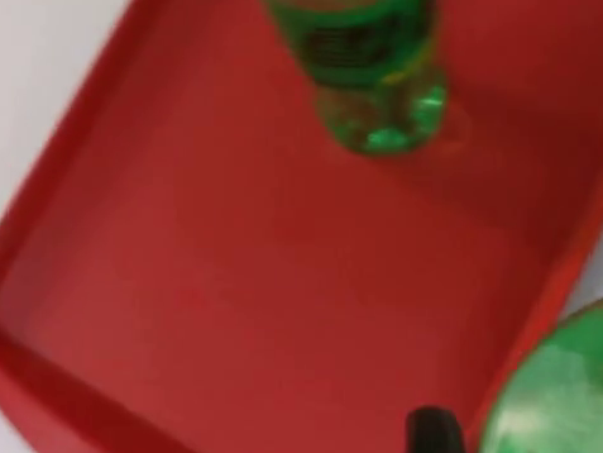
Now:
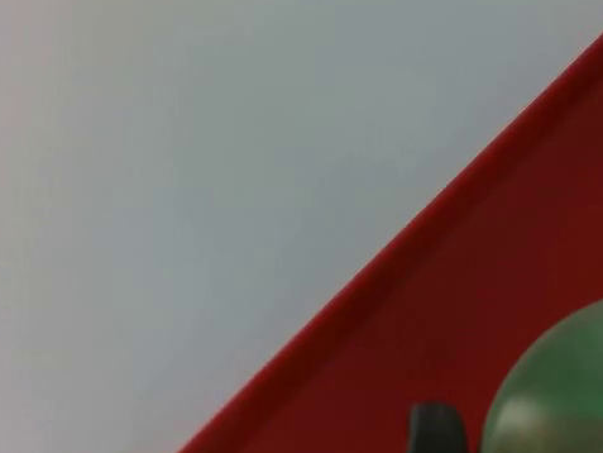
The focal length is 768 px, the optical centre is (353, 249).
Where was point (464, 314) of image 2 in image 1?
[169, 118]
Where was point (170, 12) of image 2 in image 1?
out of view
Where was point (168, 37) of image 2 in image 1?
out of view
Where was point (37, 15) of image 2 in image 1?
out of view
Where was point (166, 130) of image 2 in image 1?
out of view
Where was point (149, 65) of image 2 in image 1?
out of view
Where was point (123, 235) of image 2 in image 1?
out of view
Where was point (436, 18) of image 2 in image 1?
out of view
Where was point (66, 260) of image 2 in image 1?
out of view
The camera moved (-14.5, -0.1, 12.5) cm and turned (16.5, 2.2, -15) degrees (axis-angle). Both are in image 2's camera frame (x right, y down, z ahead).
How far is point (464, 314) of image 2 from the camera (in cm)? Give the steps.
Match in image 1: (169, 118)
Lens distortion: small
Corrected for the turn = (169, 118) rotated by (-16.5, -2.2, 15) degrees = (152, 291)
Parallax in x = 152 − 464 = -312 px
Pixels from centre = 152 − 353 = -201 px
Depth = (focal length × move right − pixels from centre × move ahead) / parallax = (768 × (-14.5) − (-201) × 12.5) / (-312) = (-11136 − (-2512.5)) / (-312) = -8623.5 / (-312) = 27.6 cm
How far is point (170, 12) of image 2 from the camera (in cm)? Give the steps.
Match in image 1: out of view, so can't triangulate
Depth ≈ 35.6 cm
